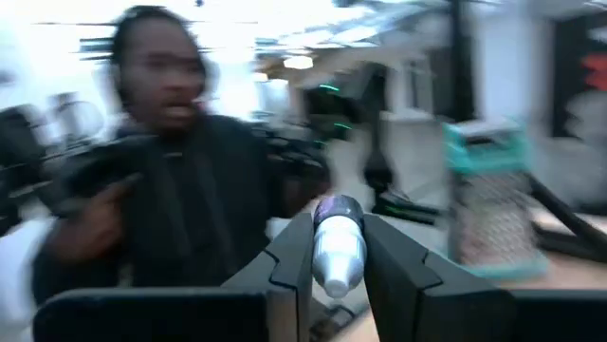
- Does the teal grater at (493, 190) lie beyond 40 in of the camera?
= no
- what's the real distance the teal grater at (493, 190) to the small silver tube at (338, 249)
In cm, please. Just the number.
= 50.1
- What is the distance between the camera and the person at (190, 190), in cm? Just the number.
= 57.9
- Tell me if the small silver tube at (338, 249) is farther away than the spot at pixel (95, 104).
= no
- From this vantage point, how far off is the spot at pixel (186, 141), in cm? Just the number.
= 58.6
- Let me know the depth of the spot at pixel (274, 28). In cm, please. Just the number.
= 412.4
